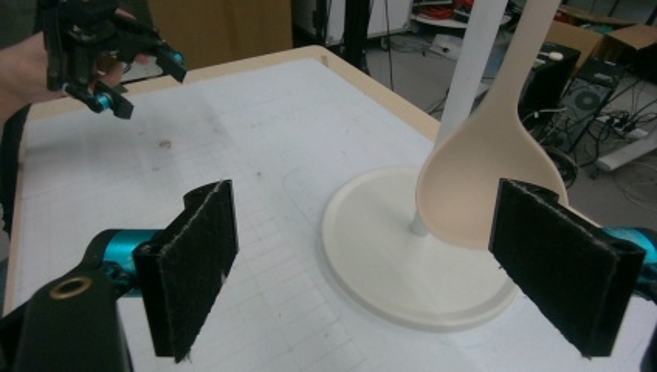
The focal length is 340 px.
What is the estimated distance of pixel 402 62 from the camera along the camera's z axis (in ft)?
7.568

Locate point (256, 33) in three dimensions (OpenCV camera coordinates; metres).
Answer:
(-0.410, -0.872, 1.924)

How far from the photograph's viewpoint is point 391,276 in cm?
31.1

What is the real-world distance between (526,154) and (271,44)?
2037 mm

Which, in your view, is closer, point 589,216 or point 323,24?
point 589,216

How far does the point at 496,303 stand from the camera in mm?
294

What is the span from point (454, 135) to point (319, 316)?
0.616 feet

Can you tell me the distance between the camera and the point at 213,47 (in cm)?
185.2

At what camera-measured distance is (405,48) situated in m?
2.489

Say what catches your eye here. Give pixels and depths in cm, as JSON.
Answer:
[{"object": "bowl", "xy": [484, 177], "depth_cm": 21.9}]

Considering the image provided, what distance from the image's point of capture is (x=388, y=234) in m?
0.347

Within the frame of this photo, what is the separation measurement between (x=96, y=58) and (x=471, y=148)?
37.8 cm

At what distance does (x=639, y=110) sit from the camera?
5.778 feet

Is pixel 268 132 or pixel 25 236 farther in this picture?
pixel 268 132

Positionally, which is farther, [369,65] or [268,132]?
[369,65]

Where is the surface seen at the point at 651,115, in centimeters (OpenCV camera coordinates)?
(165.5, -35.8, 171.5)

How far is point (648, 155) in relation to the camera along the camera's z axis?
5.071ft

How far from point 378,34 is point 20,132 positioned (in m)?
2.267
